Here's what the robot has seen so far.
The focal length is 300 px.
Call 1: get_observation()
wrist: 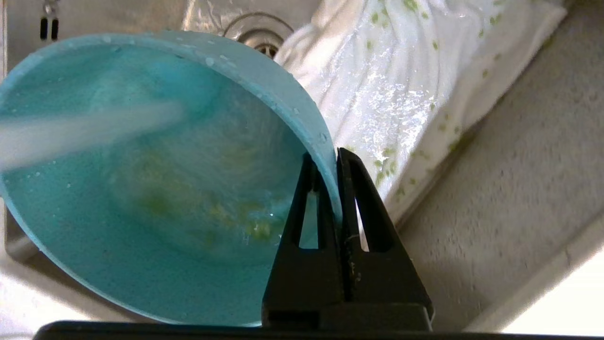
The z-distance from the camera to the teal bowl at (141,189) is 0.169 metres.
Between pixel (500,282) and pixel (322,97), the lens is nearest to pixel (500,282).
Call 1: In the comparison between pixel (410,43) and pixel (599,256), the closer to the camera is pixel (599,256).
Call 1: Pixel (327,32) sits 0.349 metres from the camera.
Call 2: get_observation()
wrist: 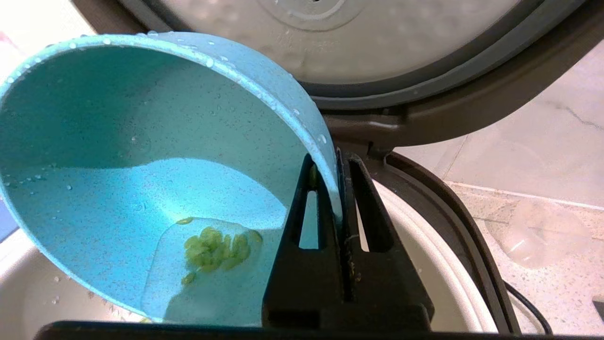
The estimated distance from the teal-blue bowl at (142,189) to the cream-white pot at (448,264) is 0.175 metres.
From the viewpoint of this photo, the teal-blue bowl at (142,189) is 0.171 metres away.
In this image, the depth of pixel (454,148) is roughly 0.370 metres.
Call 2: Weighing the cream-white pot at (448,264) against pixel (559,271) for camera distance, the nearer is the cream-white pot at (448,264).
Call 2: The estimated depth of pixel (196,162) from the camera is 0.173 metres.
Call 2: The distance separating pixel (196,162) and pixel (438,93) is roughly 0.148 metres.
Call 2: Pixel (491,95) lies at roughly 0.166 metres from the camera.
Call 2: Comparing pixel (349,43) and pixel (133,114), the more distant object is pixel (349,43).
